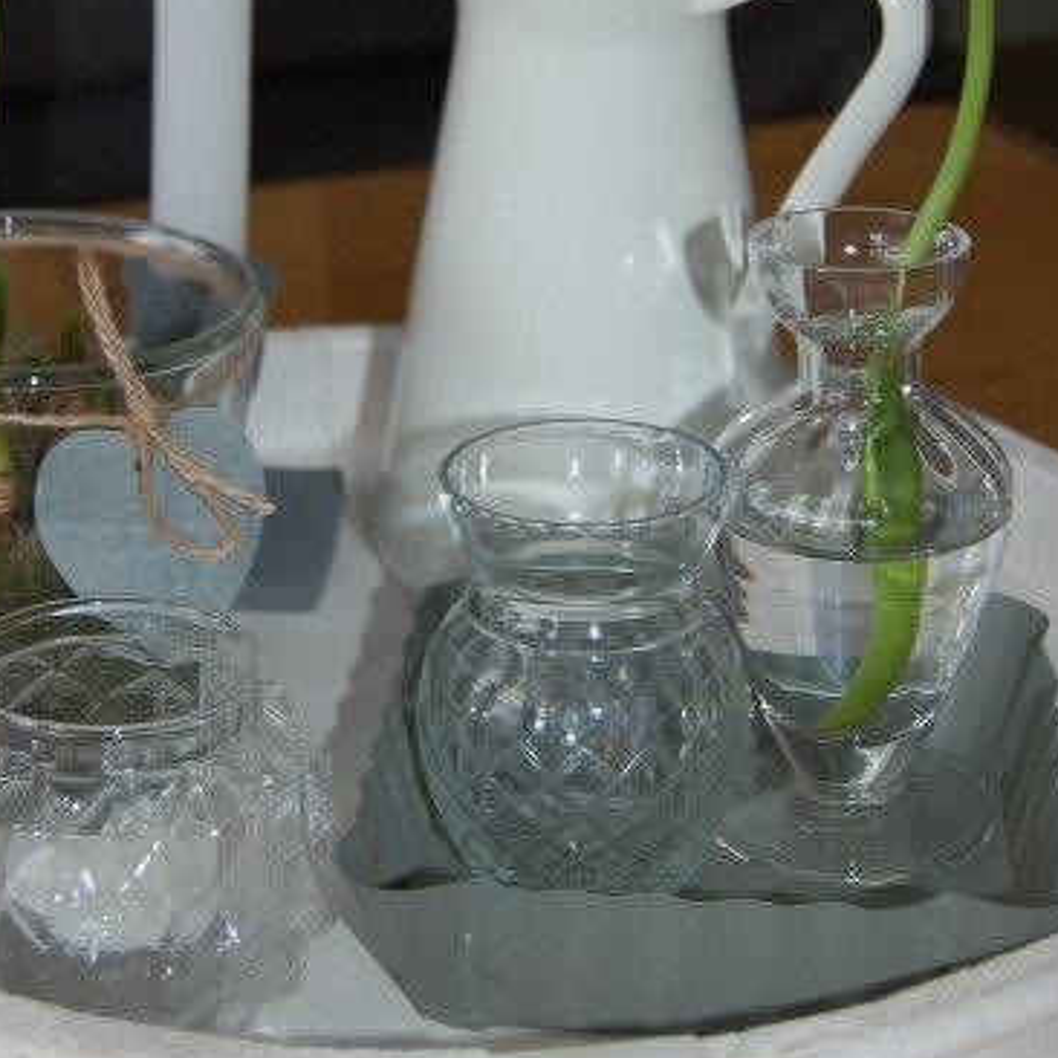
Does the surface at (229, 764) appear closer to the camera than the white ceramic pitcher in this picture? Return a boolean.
True
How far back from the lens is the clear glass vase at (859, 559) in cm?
About 102.1 cm
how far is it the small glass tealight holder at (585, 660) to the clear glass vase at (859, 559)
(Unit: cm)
About 6.4 cm
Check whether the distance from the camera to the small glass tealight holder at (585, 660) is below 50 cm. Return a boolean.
False
